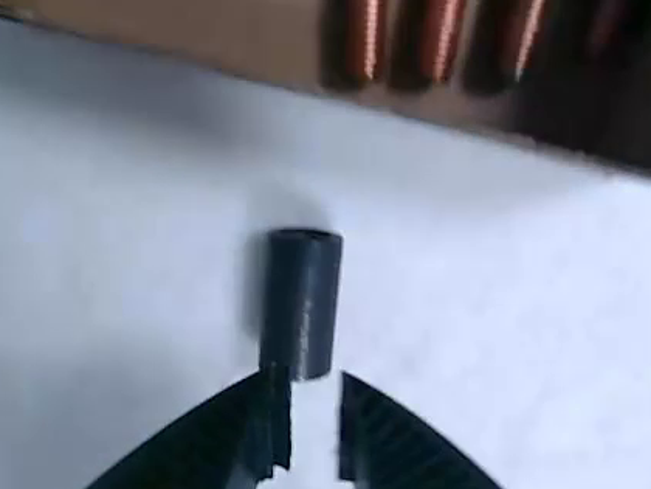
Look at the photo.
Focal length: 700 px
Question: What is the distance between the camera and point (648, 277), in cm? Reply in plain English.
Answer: Estimated at 16.7 cm.

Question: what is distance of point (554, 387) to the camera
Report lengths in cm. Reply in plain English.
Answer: It's roughly 17.5 cm from the lens.

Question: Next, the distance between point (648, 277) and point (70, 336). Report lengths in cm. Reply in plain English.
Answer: Estimated: 14.4 cm.

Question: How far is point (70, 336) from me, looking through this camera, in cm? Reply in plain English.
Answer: It's 18.1 cm away.

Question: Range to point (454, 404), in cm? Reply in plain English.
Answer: 17.8 cm.

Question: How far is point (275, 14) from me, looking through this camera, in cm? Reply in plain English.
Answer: Close to 15.8 cm.

